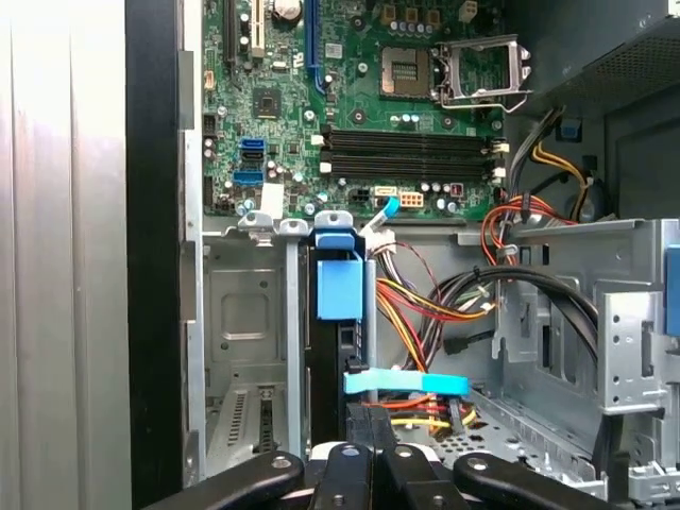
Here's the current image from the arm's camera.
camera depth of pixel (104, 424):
32 centimetres
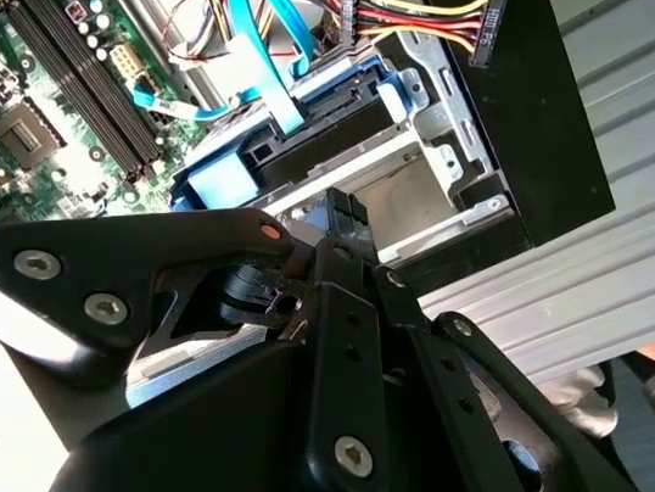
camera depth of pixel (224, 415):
7 centimetres
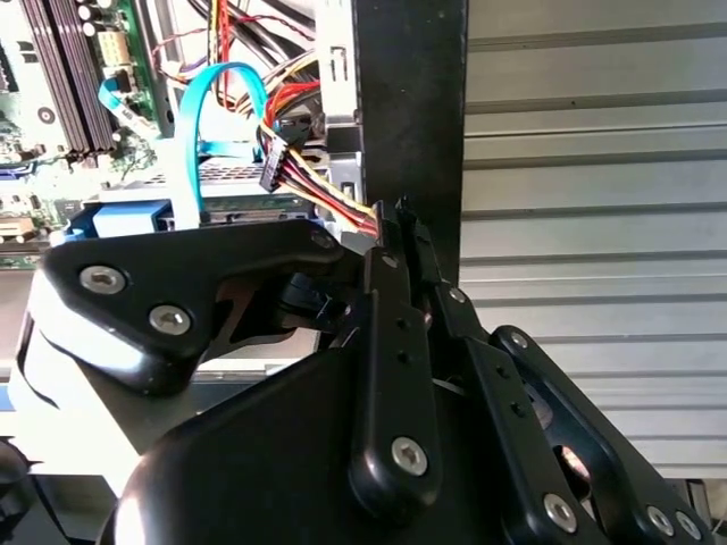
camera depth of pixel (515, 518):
7 centimetres
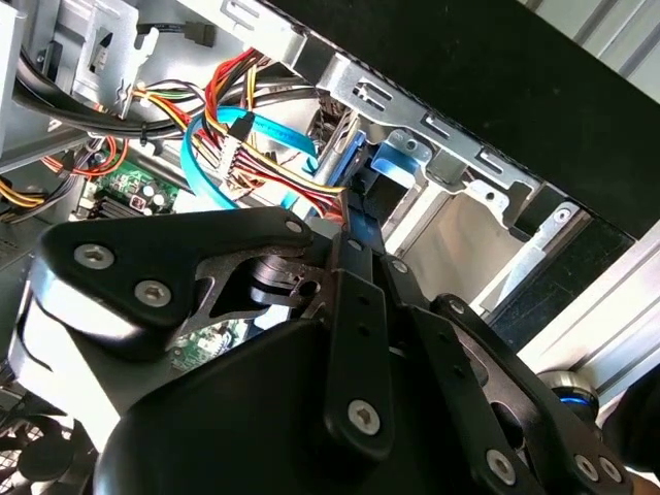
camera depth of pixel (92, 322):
7 centimetres
